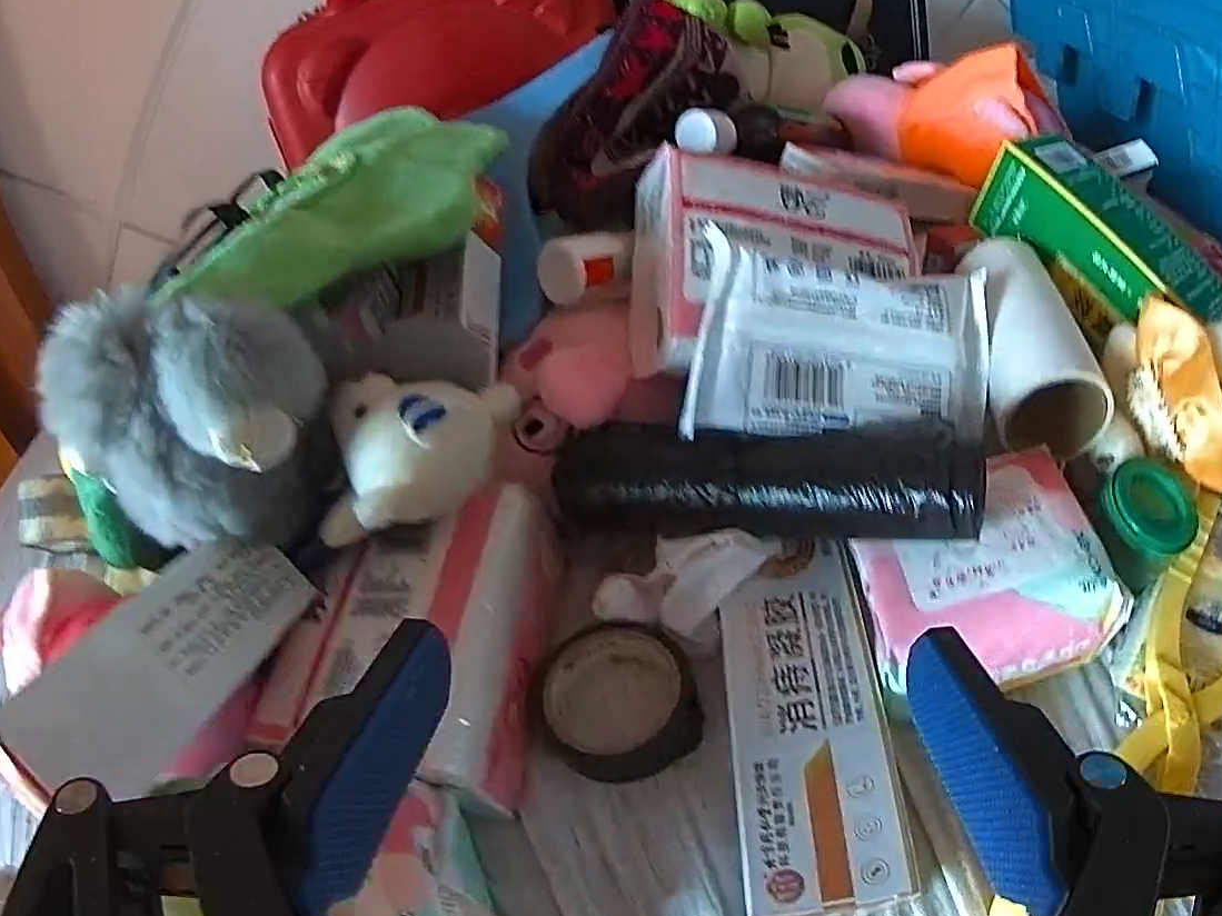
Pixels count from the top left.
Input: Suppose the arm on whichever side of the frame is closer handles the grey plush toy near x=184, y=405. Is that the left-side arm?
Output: yes
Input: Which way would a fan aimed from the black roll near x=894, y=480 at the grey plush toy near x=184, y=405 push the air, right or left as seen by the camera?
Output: left
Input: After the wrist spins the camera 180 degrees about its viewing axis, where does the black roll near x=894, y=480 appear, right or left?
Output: left
